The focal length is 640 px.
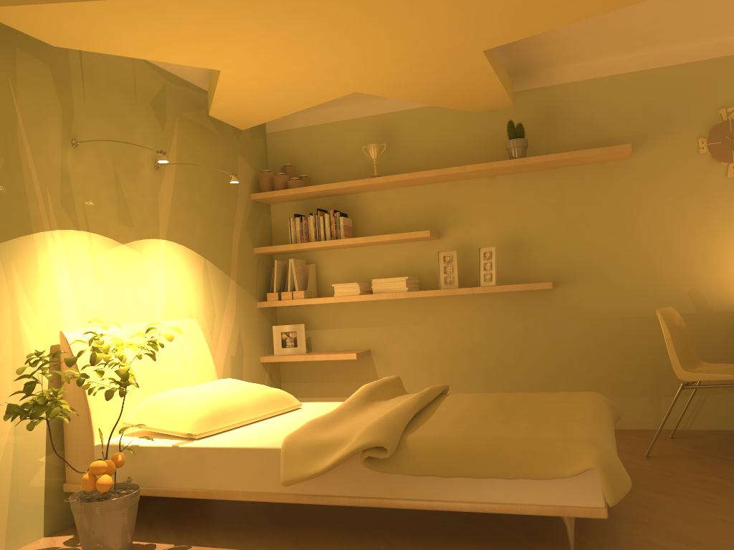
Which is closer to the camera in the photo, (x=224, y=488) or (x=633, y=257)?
(x=224, y=488)

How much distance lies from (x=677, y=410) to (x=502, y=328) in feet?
3.91

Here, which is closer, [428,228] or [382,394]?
[382,394]

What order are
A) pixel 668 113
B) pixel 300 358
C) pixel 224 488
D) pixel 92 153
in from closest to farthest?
pixel 224 488 < pixel 92 153 < pixel 668 113 < pixel 300 358

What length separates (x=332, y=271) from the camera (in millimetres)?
4786

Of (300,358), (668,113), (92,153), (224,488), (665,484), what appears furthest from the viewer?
(300,358)

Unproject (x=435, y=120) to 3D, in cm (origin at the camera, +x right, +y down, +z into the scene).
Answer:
(49, -110, 454)

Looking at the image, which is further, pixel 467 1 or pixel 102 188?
pixel 102 188

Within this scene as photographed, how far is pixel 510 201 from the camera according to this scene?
435 centimetres

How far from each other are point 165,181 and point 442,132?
1.95 metres

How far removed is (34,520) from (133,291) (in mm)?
1202

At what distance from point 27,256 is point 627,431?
11.6ft

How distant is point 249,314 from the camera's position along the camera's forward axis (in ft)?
14.9

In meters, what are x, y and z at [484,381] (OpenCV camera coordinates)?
(0.81, 0.74, 4.40)

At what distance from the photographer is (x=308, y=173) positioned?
4867 mm

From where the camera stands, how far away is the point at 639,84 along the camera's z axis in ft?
13.4

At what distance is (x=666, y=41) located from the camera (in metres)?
3.89

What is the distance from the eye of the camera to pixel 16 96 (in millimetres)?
2799

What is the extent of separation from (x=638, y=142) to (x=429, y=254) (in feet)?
5.09

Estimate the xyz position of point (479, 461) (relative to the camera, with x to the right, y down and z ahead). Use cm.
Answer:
(39, 64, 218)

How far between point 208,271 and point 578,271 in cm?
242

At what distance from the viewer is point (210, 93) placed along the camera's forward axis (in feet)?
12.5

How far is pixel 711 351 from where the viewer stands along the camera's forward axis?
393cm
